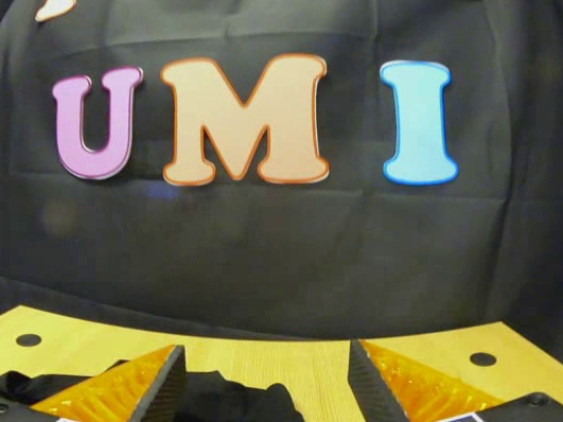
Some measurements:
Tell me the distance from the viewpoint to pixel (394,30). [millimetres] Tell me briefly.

670 millimetres.

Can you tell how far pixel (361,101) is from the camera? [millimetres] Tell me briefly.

Looks like 693 millimetres.

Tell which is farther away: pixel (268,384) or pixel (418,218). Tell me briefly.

Pixel (418,218).

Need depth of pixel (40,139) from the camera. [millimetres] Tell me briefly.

About 745 millimetres.

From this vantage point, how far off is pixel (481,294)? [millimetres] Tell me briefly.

About 684 millimetres.

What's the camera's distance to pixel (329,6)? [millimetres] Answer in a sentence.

Pixel (329,6) sits about 681 millimetres away.

